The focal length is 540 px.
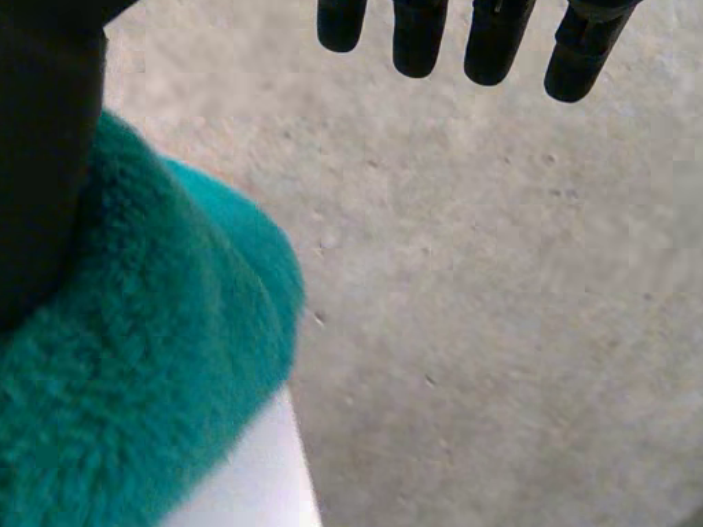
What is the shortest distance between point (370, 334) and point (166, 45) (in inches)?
13.94

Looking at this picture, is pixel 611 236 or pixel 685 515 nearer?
pixel 611 236

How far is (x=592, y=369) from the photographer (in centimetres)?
70.8

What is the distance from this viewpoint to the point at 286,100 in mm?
487

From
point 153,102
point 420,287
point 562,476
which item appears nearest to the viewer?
point 153,102

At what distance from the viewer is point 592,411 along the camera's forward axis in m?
0.739

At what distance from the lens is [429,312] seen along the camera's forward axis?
0.614 meters

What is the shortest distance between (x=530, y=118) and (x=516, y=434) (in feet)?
1.335

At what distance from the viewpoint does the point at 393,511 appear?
0.726 meters

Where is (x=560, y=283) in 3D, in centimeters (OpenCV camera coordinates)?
(24.2, 2.3, 64.3)

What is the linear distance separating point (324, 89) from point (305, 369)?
0.300 m

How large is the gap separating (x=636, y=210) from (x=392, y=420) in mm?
372

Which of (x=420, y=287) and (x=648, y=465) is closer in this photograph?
(x=420, y=287)

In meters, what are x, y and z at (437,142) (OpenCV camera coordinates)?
(0.084, -0.119, 0.538)

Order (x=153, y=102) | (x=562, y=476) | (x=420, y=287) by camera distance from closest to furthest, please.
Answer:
(x=153, y=102) < (x=420, y=287) < (x=562, y=476)

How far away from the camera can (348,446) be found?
0.663m

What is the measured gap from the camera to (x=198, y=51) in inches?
17.82

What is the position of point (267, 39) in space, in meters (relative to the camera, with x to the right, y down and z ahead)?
(-0.073, -0.194, 0.463)

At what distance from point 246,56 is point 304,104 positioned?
0.215ft

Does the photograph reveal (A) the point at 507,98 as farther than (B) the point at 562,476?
No

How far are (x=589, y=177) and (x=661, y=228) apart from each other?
4.95 inches

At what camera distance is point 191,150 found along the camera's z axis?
482 mm

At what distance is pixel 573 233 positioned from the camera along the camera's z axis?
62.0 cm
